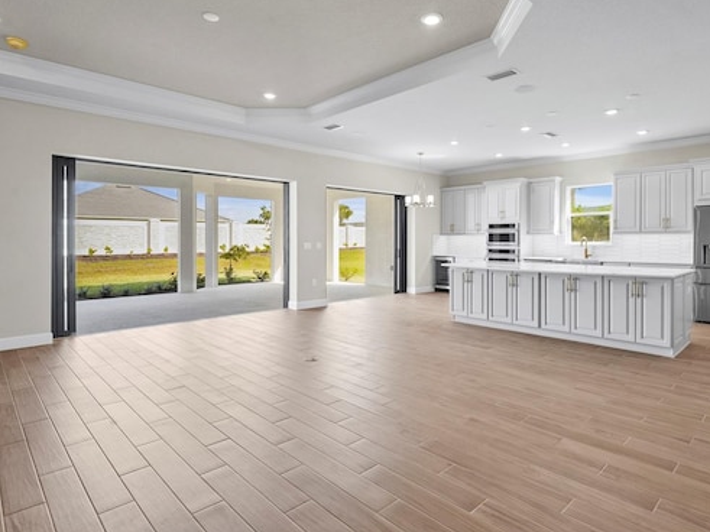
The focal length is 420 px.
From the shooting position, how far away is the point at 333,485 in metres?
2.15

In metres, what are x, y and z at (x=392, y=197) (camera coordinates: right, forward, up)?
(0.95, 10.35, 1.70)

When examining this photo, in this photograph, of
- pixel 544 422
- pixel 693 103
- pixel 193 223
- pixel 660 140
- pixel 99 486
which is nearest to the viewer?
pixel 99 486

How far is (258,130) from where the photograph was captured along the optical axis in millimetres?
6682

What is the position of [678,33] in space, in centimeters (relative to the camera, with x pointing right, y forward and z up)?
(258, 310, 185)

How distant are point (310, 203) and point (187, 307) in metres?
3.02

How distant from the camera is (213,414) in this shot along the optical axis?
309cm

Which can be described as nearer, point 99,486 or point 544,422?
point 99,486

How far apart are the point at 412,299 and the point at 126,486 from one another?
6.91m

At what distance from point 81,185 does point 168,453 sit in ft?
31.9

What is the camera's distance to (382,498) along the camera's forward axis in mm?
2025

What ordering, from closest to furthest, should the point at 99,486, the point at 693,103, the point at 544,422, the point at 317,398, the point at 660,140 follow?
the point at 99,486 → the point at 544,422 → the point at 317,398 → the point at 693,103 → the point at 660,140

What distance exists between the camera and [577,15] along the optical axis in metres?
2.91

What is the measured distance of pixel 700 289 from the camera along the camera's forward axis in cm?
588

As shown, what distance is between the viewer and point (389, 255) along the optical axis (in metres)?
11.3

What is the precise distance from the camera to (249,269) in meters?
12.6

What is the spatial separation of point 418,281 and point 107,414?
7480mm

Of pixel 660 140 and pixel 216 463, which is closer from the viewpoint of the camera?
pixel 216 463

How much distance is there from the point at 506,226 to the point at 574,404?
612cm

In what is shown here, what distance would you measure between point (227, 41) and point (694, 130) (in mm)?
6592

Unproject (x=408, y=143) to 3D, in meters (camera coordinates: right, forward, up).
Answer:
(0.95, 7.26, 2.13)

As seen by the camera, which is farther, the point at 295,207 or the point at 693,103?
the point at 295,207

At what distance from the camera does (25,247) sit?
17.1 ft
